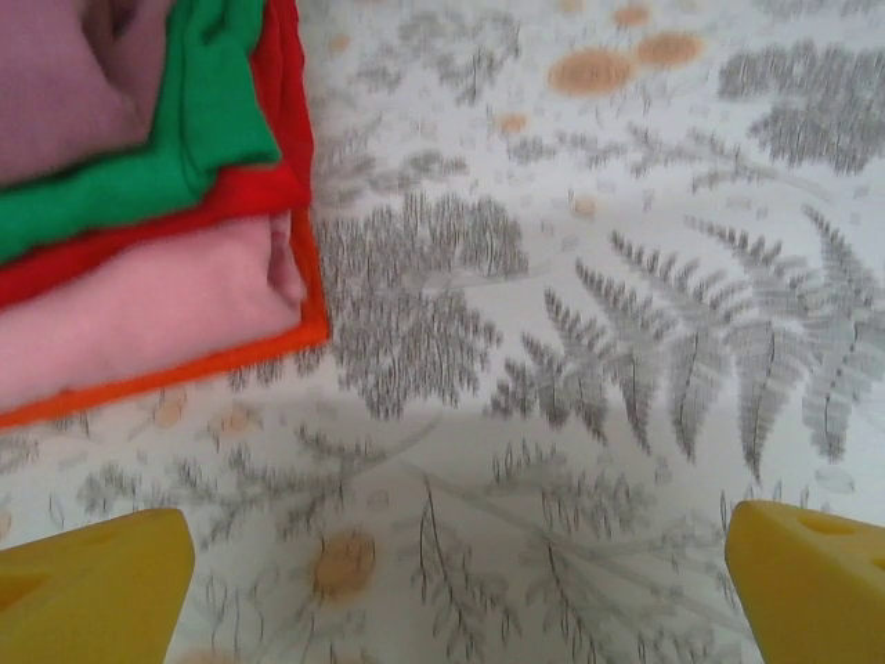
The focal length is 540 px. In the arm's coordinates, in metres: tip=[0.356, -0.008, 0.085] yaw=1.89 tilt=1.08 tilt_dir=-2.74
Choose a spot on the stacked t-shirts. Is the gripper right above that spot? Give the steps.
Stacked t-shirts: pixel (152, 263)
Spot straight below the gripper: (494, 598)
Gap right in the picture ≈ -0.100 m
Gap up in the picture ≈ 0.093 m
Picture right, in the arm's axes = (cos(yaw), sin(yaw)) = (cos(1.89), sin(1.89)) = (-0.314, 0.949)
Picture up, in the arm's axes = (-sin(yaw), cos(yaw)) = (-0.949, -0.314)
Move = gap right × picture right + gap up × picture up = -0.100 × (-0.314, 0.949) + 0.093 × (-0.949, -0.314) = (-0.057, -0.124) m
New position = tip + move = (0.356, -0.008) + (-0.057, -0.124) = (0.299, -0.132) m
Length of the move = √((-0.057)² + (-0.124)²) = 0.136 m
Lined up (within 0.02 m)? 0.136 ≥ 0.02, so no
